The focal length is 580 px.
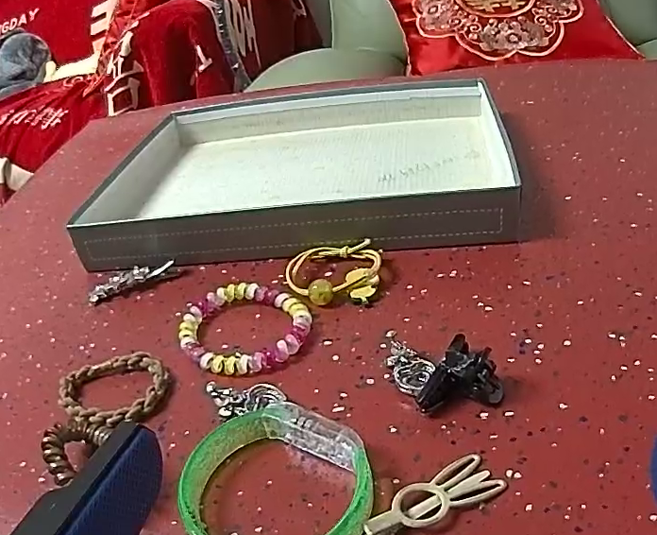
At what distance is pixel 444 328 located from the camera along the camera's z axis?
0.912ft

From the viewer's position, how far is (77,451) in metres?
0.24

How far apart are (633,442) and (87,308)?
0.31m

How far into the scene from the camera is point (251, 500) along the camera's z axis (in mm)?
214

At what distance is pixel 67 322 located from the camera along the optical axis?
336mm

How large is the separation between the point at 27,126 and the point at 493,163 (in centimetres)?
106.5

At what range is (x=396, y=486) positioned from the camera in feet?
0.69

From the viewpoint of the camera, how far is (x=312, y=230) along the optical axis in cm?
33.7

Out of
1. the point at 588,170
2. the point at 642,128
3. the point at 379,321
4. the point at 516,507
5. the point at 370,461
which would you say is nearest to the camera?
the point at 516,507

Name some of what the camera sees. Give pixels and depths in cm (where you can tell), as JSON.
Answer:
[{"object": "yellow cord hair tie", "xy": [337, 272]}, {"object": "green bangle", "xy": [276, 497]}, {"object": "cream rabbit-ear clip", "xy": [439, 492], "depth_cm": 19.7}, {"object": "grey tray", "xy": [297, 223], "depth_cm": 33.6}]

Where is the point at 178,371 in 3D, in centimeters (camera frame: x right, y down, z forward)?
(-7.6, 5.2, 28.3)

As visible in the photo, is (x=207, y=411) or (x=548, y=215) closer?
(x=207, y=411)

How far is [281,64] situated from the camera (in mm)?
943

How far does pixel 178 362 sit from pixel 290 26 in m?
1.37

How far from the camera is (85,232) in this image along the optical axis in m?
0.36

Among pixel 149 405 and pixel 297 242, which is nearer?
pixel 149 405

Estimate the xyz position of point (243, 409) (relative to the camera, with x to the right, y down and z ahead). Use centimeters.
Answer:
(-3.8, 6.2, 24.8)

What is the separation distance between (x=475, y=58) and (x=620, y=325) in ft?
2.38
